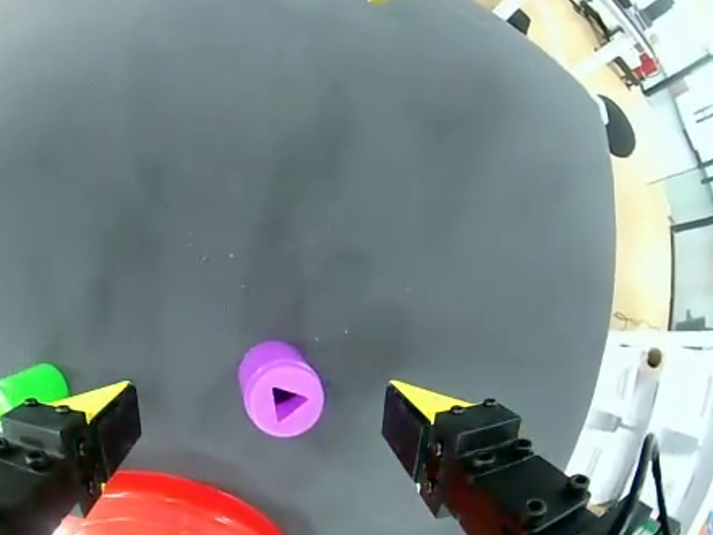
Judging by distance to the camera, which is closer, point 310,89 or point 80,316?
point 80,316

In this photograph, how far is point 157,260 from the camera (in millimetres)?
152

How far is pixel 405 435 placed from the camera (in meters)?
0.091

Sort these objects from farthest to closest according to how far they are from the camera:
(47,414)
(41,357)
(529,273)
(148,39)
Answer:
(529,273) → (148,39) → (41,357) → (47,414)

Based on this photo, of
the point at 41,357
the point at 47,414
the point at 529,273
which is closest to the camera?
the point at 47,414

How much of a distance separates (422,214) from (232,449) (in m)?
0.170

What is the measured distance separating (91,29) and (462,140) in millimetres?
274

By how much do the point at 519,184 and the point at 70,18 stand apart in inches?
14.21

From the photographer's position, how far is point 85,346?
5.30 inches

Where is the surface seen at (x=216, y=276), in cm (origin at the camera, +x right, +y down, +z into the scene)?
(-7.0, 0.5, 16.1)

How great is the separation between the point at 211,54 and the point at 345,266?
0.155 meters

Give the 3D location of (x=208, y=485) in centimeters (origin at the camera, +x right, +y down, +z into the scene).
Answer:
(-7.4, 12.3, 14.9)

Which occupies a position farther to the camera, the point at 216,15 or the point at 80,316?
the point at 216,15

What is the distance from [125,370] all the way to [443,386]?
181 mm

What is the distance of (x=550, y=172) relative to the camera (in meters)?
0.246

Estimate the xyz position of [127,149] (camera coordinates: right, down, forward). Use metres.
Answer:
(-0.123, -0.067, 0.150)

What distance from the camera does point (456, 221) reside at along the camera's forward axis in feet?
0.682

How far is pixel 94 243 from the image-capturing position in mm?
141

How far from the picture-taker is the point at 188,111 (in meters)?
0.163

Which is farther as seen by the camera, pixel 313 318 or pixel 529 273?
pixel 529 273

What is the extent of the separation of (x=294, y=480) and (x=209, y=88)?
23.3cm

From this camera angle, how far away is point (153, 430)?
143 millimetres

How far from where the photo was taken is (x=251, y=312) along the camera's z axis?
166 mm
